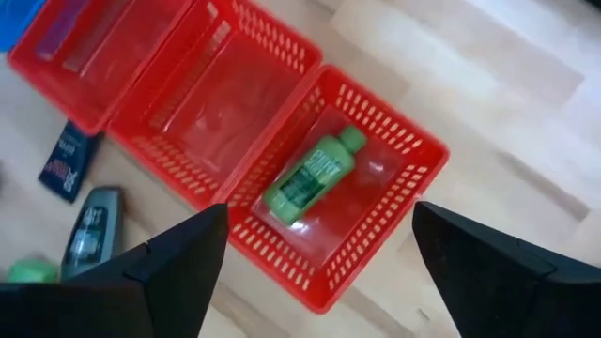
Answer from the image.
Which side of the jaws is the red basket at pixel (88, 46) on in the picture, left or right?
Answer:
left
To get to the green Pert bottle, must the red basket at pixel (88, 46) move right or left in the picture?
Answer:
right
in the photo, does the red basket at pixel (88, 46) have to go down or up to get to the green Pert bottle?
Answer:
down
